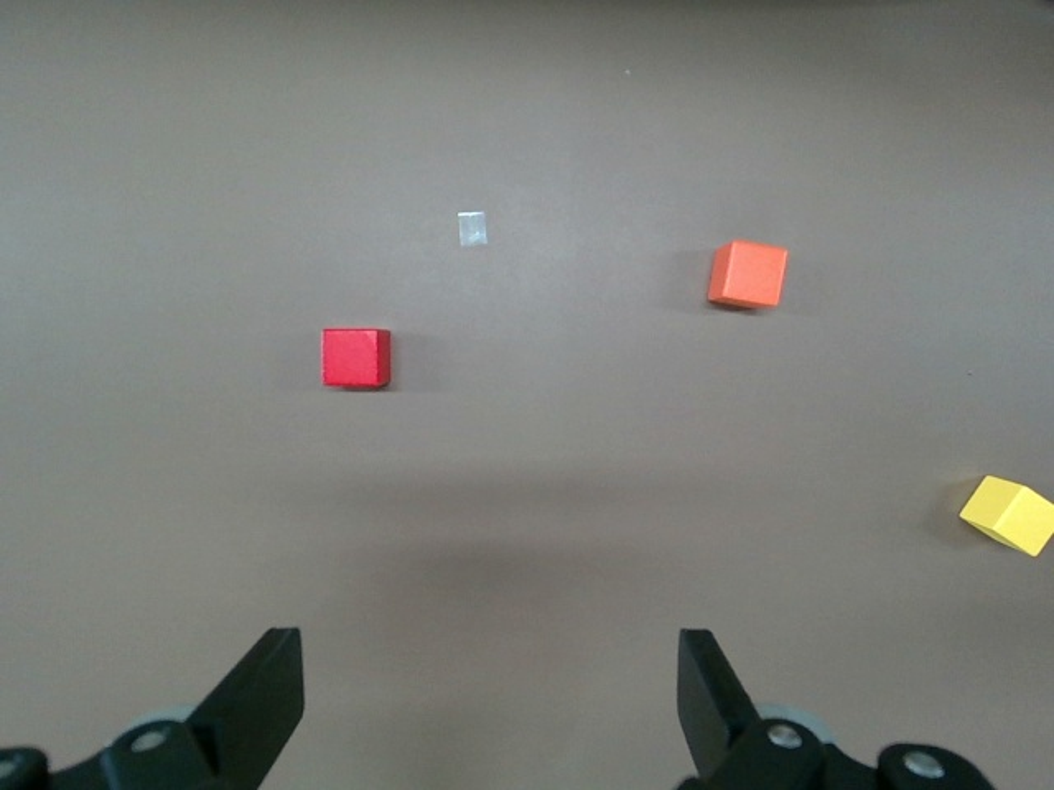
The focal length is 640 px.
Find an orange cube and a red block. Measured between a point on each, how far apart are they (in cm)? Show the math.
Orange cube: pixel (748, 267), depth ≈ 54.0 cm
Red block: pixel (356, 354), depth ≈ 54.6 cm
Difference in the image plane ≈ 34.2 cm
Depth difference = 54.6 − 54.0 = 0.6 cm
Straight-line distance = √(difference in the image plane² + depth difference²) = √(34.2² + 0.6²) = 34.2 cm
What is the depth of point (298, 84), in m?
0.556
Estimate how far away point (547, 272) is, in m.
0.583
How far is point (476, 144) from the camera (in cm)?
56.6
